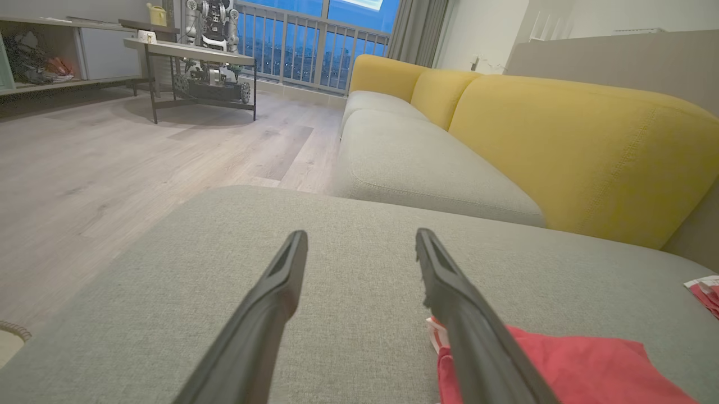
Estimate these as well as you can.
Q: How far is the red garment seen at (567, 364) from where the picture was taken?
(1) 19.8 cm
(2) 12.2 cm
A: 1
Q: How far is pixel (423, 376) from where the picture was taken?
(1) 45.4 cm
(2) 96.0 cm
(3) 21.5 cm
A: 3
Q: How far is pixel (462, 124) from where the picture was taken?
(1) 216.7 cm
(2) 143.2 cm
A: 2
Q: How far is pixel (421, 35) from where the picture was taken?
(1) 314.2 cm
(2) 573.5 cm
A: 1
